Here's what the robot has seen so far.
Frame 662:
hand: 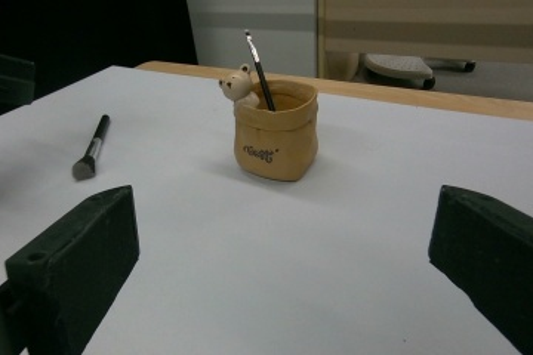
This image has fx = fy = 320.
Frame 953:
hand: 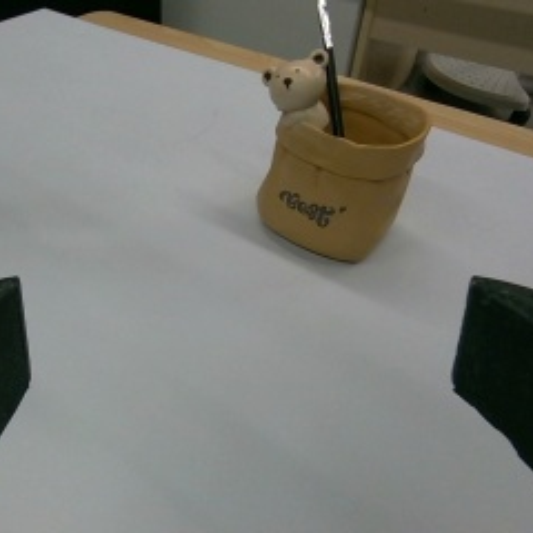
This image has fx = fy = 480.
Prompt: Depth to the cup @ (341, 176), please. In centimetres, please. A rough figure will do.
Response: 24 cm

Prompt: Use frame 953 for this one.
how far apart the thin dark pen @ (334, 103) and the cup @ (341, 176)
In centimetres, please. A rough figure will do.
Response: 6 cm

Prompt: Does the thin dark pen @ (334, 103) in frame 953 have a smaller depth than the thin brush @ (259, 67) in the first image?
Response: Yep

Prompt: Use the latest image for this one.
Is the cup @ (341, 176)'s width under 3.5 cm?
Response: Nope

